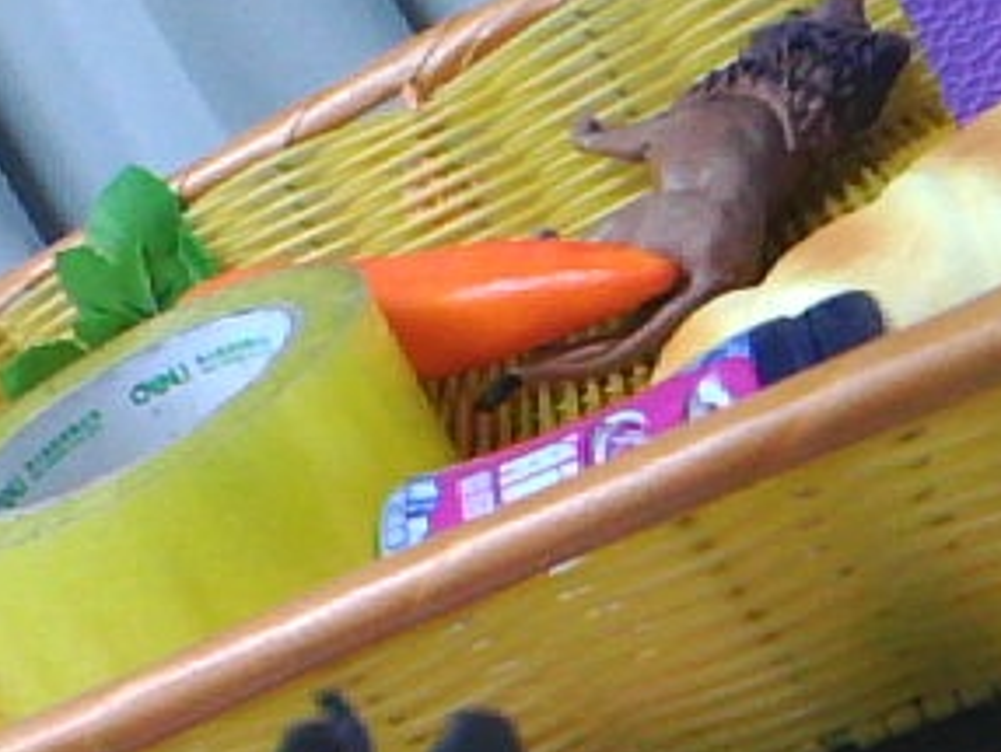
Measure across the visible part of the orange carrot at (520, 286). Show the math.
True size ≈ 2.4 cm
Edges: (514, 239), (529, 346)
Size in the image = √((529 - 514)² + (346 - 239)²) = 108 px
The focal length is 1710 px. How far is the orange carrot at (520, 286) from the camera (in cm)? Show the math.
Distance = focal length × true size / size in the image = 1710 × 2.4 / 108 = 38.0 cm
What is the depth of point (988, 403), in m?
0.179
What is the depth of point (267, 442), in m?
0.316
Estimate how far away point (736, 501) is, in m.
0.191
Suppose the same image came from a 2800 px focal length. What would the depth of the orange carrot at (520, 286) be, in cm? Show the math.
Distance = focal length × true size / size in the image = 2800 × 2.4 / 108 = 62.2 cm
